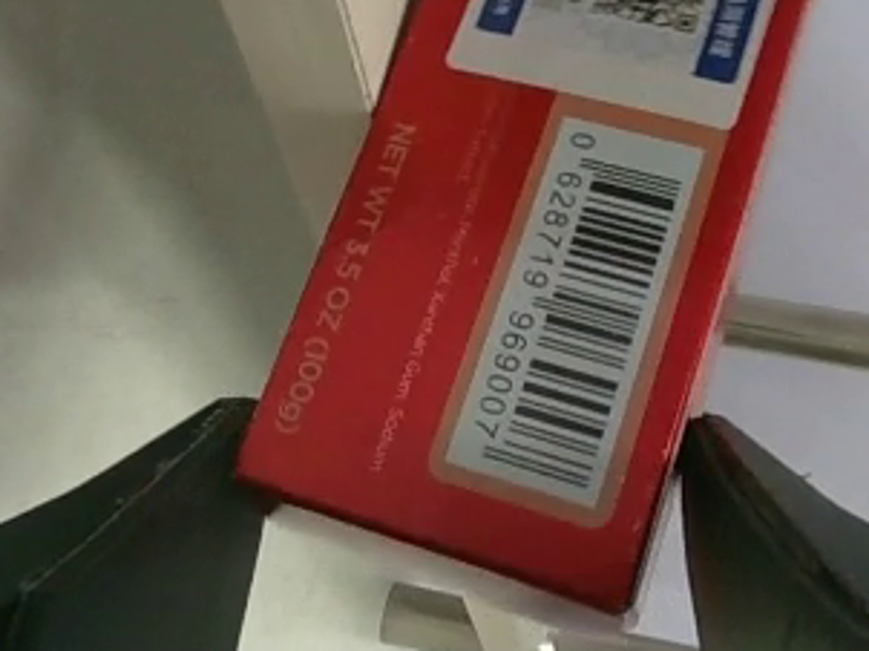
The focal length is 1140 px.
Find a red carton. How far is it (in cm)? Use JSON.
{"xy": [490, 370], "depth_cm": 12.2}
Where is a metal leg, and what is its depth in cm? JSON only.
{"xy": [804, 332], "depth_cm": 48.9}
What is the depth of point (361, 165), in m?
0.133
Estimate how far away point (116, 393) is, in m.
0.216
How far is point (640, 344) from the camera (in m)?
0.120
